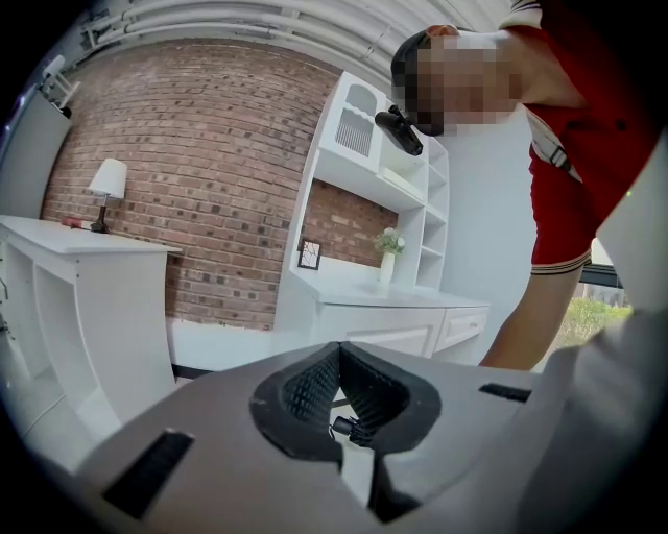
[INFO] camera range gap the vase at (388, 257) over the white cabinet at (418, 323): 52.7 cm
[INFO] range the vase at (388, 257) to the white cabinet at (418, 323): 57.2 cm
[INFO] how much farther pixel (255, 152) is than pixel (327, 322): 44.6 cm
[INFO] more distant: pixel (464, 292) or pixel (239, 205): Pixel (464, 292)
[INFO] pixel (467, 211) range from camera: 105.6 cm
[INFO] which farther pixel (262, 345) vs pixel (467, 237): Pixel (467, 237)
